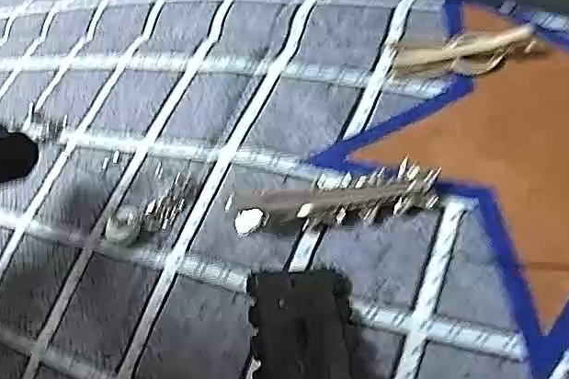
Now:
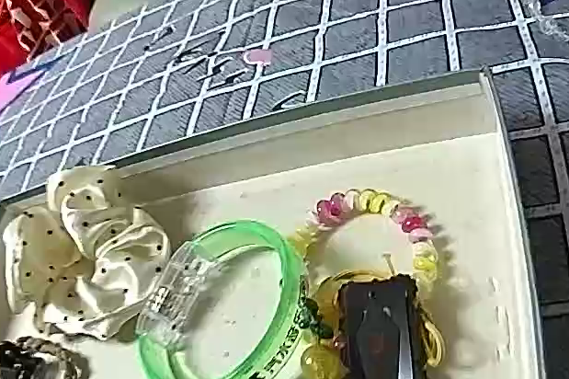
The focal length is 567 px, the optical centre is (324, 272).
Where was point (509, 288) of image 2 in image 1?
out of view
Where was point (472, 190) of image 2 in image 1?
out of view
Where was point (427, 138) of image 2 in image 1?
out of view
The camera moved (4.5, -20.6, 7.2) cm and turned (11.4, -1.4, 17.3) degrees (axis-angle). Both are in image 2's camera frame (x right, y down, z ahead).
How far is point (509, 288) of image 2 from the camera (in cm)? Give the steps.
Same point in image 1: out of view, so can't triangulate
Estimated depth ≈ 19.5 cm
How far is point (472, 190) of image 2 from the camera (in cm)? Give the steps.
Same point in image 1: out of view, so can't triangulate
Estimated depth ≈ 22.3 cm
